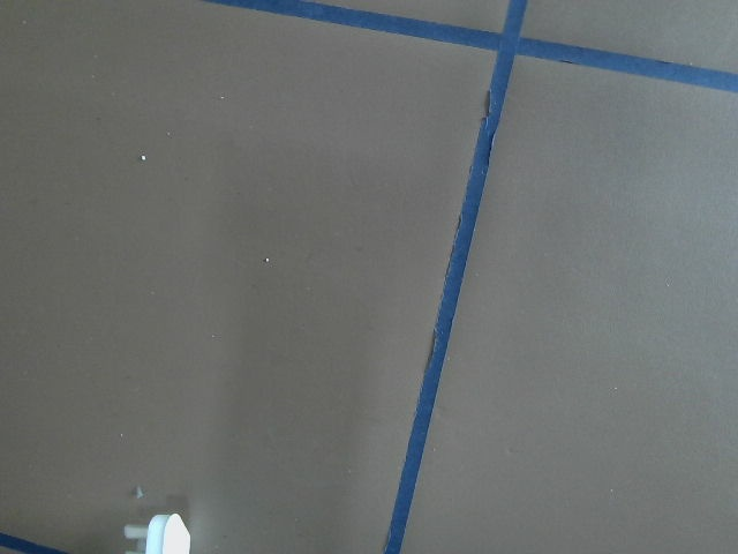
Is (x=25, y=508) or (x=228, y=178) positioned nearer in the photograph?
(x=228, y=178)

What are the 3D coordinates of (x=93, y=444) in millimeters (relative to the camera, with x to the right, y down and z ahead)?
(-191, 117, 367)

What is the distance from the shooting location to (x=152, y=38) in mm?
343

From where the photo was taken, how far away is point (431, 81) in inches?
12.72

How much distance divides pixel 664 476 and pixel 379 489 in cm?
17.4

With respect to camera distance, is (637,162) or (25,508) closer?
(637,162)

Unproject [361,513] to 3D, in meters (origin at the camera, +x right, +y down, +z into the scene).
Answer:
(-0.006, 0.155, 0.347)

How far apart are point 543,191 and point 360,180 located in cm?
11.1

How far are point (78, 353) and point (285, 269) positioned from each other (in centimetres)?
15.7

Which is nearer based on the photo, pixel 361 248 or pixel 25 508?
pixel 361 248

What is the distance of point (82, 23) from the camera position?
13.70 inches

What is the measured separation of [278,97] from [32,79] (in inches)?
6.70

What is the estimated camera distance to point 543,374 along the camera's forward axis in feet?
1.07

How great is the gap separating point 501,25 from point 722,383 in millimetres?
249

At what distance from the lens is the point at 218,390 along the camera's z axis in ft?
1.16

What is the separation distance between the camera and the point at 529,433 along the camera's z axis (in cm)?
33.0

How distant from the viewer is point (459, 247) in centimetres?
32.8

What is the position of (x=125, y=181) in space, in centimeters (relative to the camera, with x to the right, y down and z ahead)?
(-16.2, -6.2, 35.2)

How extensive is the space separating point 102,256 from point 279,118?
0.497 feet

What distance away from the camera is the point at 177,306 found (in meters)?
0.35

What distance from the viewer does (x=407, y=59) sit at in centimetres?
32.4
